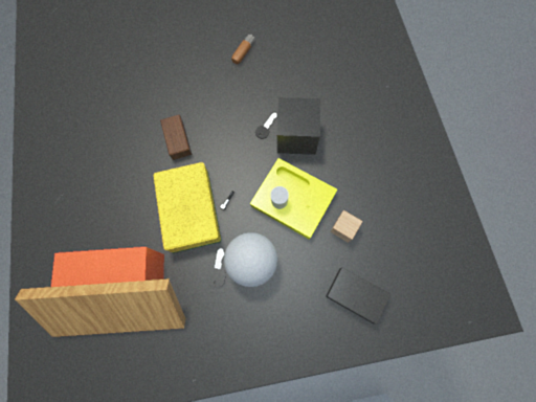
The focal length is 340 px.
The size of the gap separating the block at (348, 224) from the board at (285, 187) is 0.02m.
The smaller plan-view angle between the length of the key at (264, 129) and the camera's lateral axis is 56 deg.
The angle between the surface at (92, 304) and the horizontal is 58 deg.
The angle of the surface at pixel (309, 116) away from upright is 90 deg.
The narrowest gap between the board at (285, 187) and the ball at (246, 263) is 0.03m.
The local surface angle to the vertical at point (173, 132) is 90 deg.
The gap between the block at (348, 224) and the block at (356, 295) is 0.04m.
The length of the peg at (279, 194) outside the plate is 0.03m.
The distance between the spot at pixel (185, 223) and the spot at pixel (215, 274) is 0.08m.
